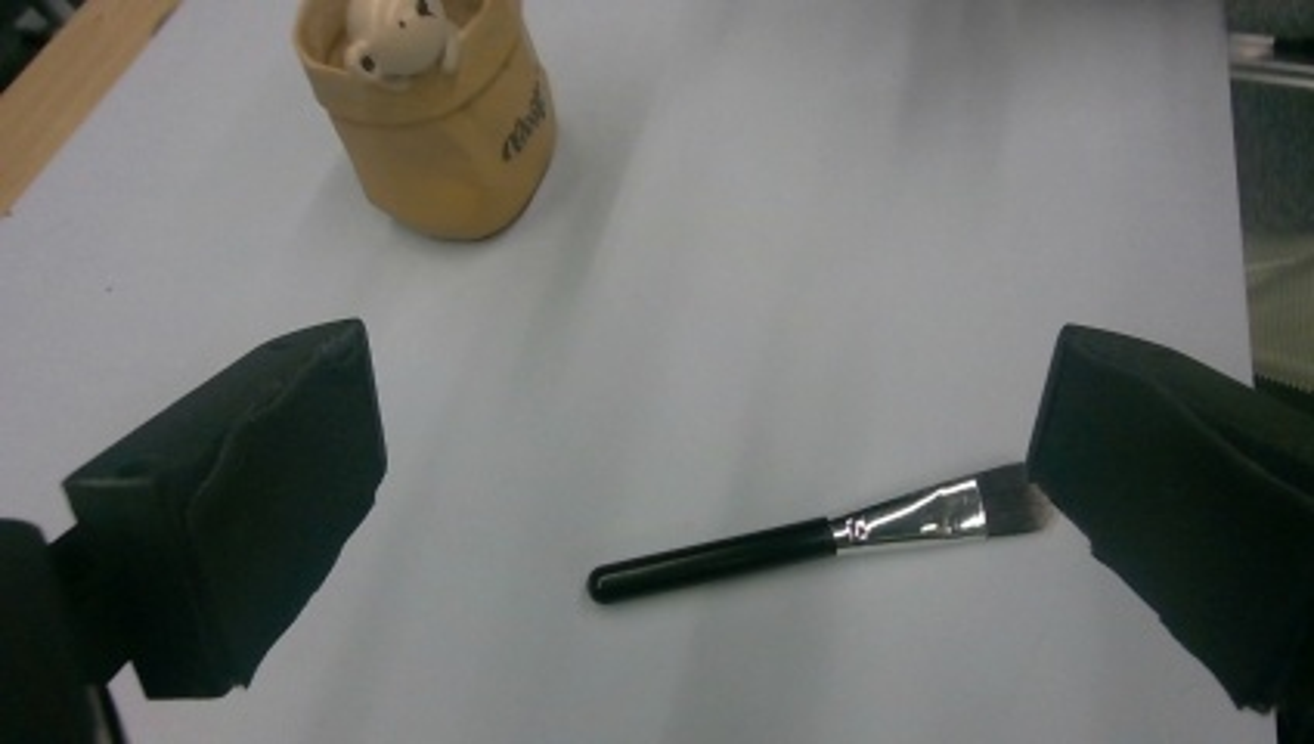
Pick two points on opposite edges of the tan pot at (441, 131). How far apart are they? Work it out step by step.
True size: about 8.0 cm
Edges: (333, 119), (553, 119)
Size in the image = 553 - 333 = 220 px
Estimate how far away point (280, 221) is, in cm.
29.1
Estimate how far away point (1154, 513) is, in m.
0.07
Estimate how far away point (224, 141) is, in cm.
31.6
